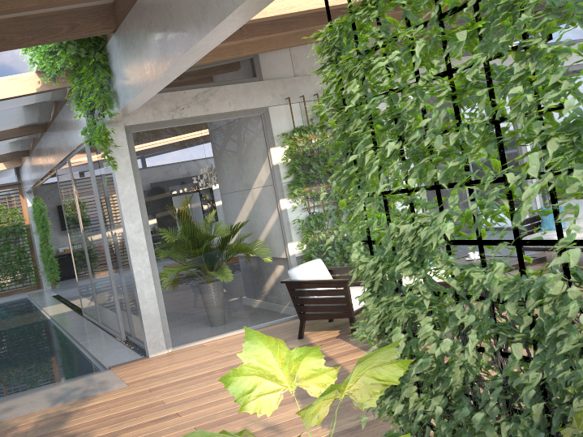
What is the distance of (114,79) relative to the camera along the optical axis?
7198 mm

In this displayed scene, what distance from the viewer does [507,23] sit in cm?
241

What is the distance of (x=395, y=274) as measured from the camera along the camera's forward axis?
308 cm

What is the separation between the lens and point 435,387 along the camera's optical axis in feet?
10.2

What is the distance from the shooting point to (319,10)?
6.79 m

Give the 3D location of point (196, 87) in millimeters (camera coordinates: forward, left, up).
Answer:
(8527, 1134, 1560)

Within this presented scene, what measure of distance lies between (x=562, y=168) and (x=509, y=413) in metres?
1.00

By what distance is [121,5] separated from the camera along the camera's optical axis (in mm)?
6515

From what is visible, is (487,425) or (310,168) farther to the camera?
(310,168)

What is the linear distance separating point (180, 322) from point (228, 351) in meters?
0.90

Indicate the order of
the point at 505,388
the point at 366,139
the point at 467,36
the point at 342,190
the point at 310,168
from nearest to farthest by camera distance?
the point at 467,36 → the point at 505,388 → the point at 366,139 → the point at 342,190 → the point at 310,168

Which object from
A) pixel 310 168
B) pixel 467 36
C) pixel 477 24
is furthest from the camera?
pixel 310 168

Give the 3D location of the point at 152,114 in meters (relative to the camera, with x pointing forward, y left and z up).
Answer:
(8.27, 1.62, 1.21)

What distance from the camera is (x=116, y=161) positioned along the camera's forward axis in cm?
777

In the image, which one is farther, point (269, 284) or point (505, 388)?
point (269, 284)

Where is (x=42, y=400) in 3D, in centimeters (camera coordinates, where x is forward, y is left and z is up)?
(707, 246, -180)

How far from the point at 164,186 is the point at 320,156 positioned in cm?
197

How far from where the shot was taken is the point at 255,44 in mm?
8296

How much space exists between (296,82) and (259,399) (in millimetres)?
8368

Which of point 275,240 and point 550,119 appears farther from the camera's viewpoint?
point 275,240

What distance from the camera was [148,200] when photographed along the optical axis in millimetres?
8287

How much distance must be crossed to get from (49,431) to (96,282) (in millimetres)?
5091

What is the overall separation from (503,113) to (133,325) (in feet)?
24.6
